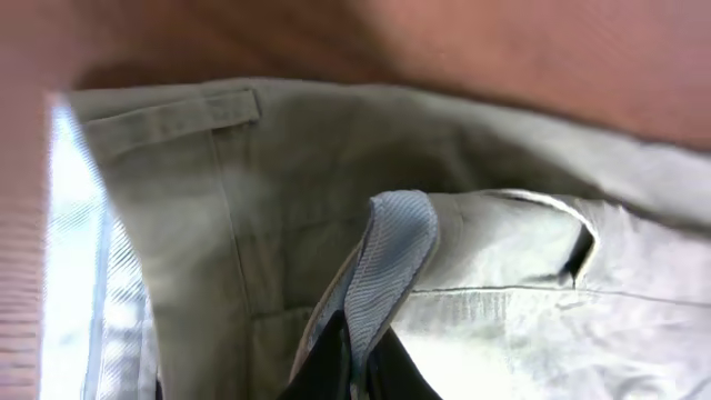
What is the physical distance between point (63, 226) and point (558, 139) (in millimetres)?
259

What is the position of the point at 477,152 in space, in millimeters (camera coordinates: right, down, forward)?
(67, -28, 205)

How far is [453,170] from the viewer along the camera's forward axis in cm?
20.1

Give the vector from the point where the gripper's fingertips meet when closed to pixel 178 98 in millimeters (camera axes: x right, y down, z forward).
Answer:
(-66, -72, 38)

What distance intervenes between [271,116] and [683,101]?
342 millimetres

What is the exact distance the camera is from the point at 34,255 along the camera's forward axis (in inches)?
5.17

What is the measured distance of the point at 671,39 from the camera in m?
0.276

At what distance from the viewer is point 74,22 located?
12.6cm

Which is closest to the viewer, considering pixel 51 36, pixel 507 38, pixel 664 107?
pixel 51 36

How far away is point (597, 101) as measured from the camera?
0.251 m

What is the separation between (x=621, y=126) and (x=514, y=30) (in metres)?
0.127

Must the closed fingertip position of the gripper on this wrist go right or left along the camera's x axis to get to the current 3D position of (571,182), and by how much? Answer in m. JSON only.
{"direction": "right", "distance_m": 0.137}

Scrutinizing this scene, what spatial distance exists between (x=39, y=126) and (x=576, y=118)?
0.288 metres

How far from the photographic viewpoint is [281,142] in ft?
0.513

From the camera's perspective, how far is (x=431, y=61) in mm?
189

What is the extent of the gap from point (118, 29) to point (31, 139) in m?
0.050

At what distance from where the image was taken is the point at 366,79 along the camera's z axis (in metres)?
0.175

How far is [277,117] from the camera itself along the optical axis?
0.153m

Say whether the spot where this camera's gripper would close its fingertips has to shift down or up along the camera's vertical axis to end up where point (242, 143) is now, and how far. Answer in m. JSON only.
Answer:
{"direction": "up", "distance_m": 0.057}

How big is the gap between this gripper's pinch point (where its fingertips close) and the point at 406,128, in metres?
0.117

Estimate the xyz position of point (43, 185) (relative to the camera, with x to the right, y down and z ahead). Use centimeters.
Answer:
(-11.4, -0.6, 12.9)

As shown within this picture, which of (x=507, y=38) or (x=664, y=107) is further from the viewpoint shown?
(x=664, y=107)

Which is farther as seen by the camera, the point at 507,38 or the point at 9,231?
the point at 507,38

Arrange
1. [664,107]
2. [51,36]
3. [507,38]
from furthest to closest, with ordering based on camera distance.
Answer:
[664,107], [507,38], [51,36]

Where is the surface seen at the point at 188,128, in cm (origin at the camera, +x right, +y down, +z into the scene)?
(-6.4, -2.8, 13.5)

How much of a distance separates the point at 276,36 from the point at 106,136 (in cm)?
7.8

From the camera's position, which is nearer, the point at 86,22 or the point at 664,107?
the point at 86,22
